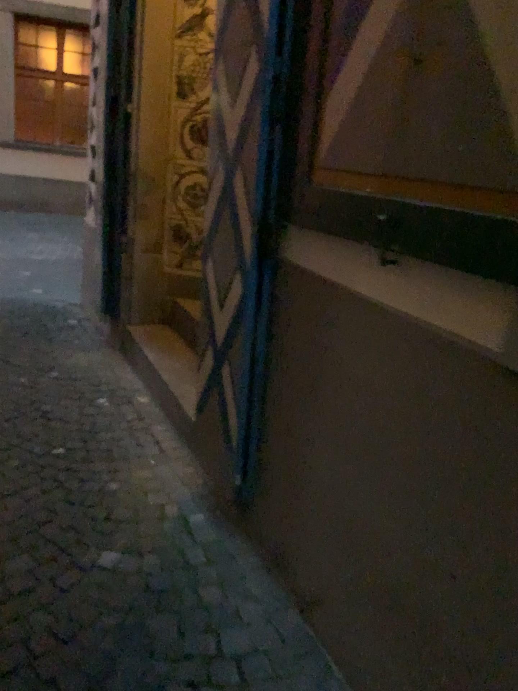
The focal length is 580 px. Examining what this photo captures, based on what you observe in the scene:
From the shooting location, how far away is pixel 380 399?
131 centimetres

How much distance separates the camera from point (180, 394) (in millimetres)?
2658

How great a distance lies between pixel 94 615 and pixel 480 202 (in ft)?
4.83

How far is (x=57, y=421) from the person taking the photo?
2.74 meters

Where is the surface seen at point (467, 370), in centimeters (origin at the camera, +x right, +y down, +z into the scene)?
(38, 6, 107)

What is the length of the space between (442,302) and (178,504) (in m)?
1.42

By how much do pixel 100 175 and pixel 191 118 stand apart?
63 cm

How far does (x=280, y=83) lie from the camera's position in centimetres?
154

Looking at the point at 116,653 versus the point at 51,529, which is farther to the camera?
the point at 51,529

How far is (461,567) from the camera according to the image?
3.61 ft

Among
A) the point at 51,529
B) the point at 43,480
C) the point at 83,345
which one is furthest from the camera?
the point at 83,345

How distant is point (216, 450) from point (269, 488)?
303 mm

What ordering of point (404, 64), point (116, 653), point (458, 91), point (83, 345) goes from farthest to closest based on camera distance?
point (83, 345)
point (116, 653)
point (404, 64)
point (458, 91)

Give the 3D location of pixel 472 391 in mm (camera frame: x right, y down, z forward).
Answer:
(391, 98, 1059)

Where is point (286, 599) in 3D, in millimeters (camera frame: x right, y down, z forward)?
(84, 781, 1734)

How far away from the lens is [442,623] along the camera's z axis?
1.15 m

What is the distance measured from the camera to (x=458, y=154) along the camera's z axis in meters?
1.04

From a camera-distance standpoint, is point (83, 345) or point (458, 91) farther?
point (83, 345)

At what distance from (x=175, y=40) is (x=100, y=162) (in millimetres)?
789

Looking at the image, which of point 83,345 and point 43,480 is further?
point 83,345

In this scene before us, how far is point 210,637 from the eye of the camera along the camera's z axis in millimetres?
1593

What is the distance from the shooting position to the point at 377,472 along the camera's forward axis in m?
1.33

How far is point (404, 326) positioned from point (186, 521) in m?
1.23
